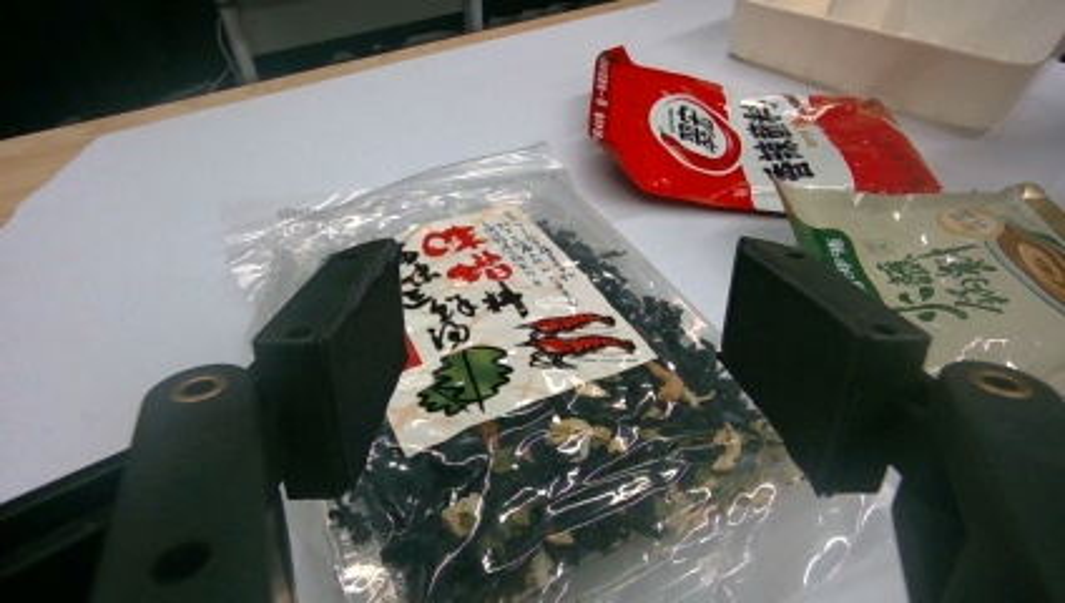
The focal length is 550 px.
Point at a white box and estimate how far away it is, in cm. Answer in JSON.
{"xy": [905, 48], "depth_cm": 37.9}
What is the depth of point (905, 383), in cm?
7.5
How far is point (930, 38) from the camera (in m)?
0.471
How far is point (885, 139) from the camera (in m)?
0.340
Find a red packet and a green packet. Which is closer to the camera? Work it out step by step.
Red packet: at (739, 139), depth ≈ 36.5 cm
Green packet: at (965, 275), depth ≈ 26.1 cm
Compare the depths: 26.1 < 36.5
Closer to the camera: green packet
